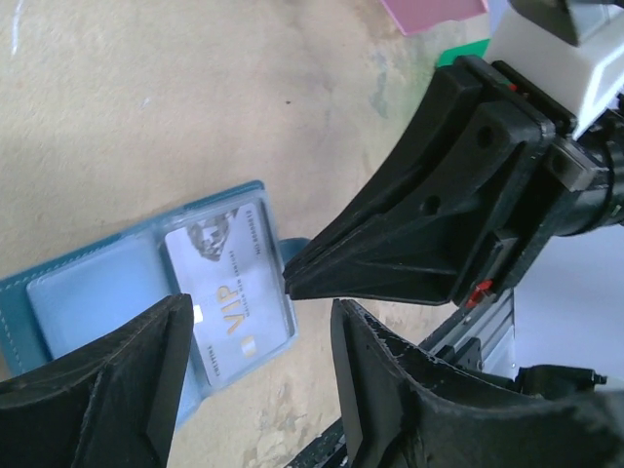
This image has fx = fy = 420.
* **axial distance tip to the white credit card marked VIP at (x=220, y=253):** 2.3 in
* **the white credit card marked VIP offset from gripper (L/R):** Left 1.0 in
